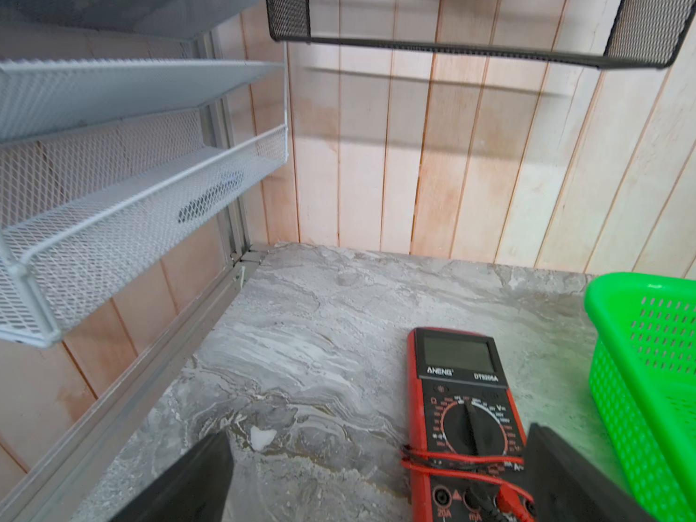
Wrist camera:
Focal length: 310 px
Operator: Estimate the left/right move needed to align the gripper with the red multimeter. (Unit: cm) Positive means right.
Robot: +6.4
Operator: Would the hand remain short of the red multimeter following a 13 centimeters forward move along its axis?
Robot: No.
